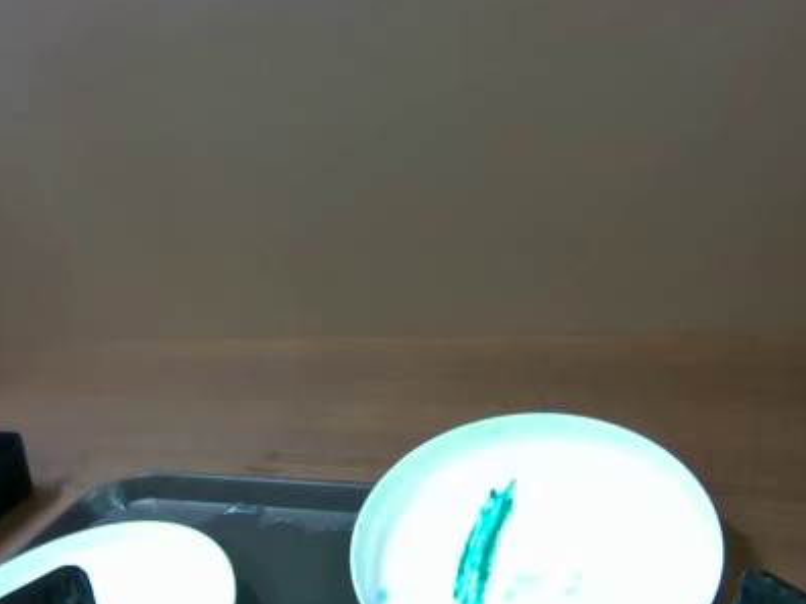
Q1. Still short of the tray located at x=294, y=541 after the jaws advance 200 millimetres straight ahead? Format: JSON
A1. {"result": true}

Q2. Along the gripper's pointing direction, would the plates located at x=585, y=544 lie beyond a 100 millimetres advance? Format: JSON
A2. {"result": true}

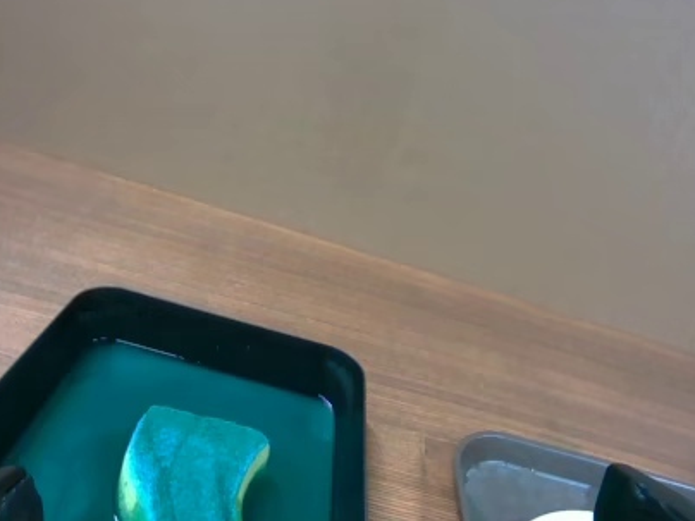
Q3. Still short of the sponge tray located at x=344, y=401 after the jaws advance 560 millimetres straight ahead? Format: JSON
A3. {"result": false}

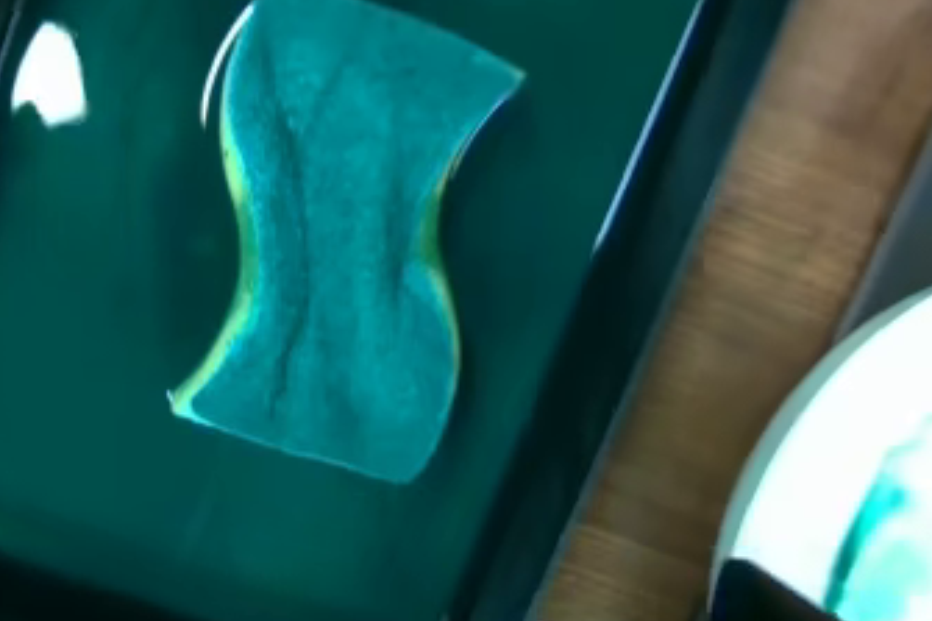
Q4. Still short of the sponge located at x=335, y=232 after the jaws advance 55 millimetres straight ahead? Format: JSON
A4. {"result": true}

